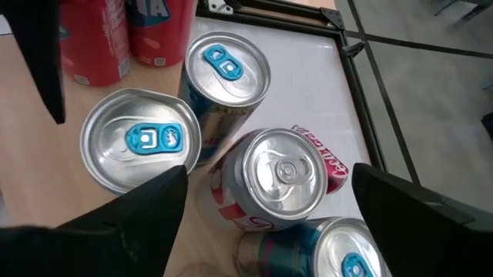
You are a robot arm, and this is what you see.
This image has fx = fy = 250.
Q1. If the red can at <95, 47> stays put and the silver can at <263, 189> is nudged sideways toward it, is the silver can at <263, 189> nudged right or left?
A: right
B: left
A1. B

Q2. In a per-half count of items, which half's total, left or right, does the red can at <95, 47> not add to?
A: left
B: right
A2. B

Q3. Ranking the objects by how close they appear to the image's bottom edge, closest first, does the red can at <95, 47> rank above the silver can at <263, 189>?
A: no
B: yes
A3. A

